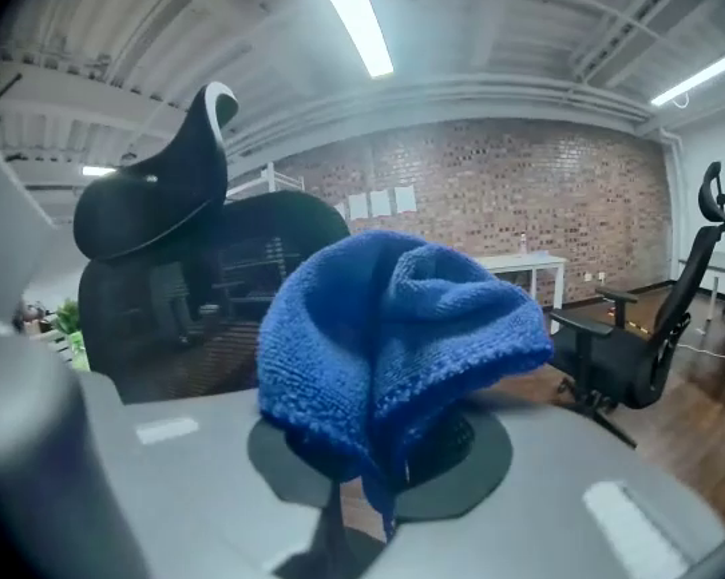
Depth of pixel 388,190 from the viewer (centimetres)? approximately 207.6 centimetres
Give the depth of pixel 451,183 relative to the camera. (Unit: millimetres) approximately 1861 millimetres
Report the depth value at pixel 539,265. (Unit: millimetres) approximately 1307 millimetres
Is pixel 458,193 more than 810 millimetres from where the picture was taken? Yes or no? yes
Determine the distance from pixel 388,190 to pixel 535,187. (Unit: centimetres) approximately 168.8 centimetres
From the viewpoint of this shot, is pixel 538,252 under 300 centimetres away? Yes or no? yes
